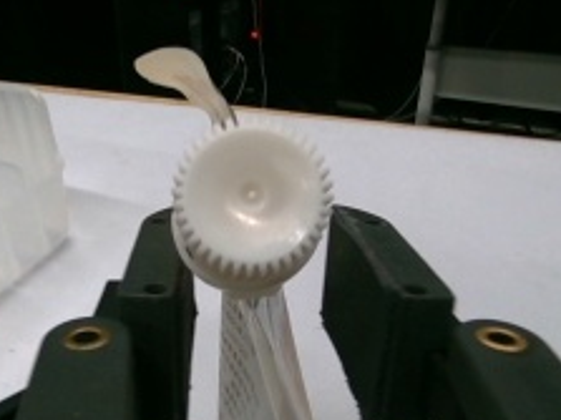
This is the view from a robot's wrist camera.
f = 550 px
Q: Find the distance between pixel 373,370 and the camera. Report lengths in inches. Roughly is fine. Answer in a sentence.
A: Pixel 373,370 appears at a camera distance of 3 inches.
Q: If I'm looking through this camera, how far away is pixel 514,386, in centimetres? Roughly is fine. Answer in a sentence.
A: Pixel 514,386 appears at a camera distance of 6 centimetres.
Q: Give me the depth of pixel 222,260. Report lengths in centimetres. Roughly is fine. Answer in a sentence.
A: The distance from the camera to pixel 222,260 is 8 centimetres.
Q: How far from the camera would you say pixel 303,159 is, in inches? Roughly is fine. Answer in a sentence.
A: Along the camera's viewing axis, pixel 303,159 is 3 inches out.
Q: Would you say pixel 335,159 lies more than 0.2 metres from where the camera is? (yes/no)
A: Yes.
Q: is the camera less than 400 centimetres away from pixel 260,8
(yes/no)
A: Yes.
